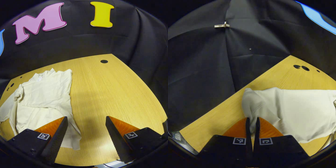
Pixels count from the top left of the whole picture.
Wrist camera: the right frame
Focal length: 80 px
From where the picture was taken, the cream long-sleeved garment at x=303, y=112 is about 152 millimetres away.
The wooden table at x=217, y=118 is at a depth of 149 millimetres.
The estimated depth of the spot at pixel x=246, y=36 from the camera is 411 millimetres.
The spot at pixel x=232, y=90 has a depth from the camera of 548 millimetres.
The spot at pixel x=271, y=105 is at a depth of 171 millimetres.
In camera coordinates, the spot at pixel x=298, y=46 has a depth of 351 millimetres.
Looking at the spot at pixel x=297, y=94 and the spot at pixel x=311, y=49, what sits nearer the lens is the spot at pixel x=297, y=94.
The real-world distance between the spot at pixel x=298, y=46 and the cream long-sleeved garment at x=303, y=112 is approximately 439 millimetres.
